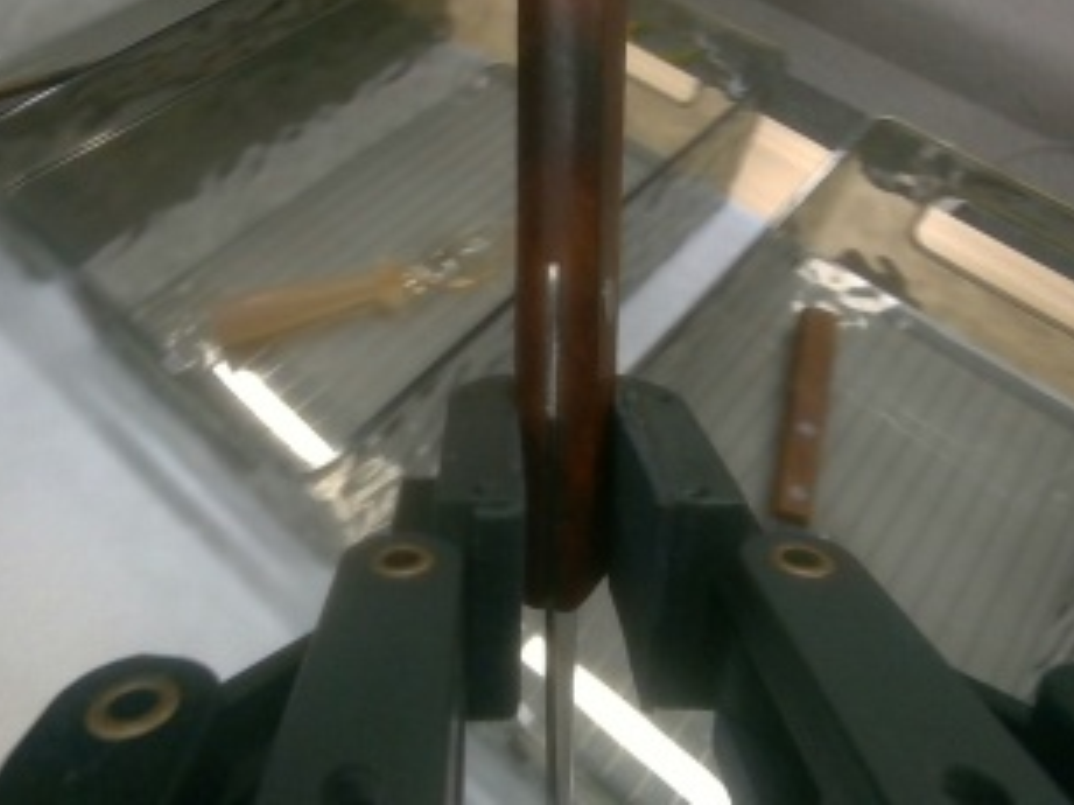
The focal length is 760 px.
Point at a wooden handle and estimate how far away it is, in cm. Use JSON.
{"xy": [253, 320], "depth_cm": 29.9}
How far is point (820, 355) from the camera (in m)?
0.309
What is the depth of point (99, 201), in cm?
31.4
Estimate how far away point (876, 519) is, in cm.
28.2
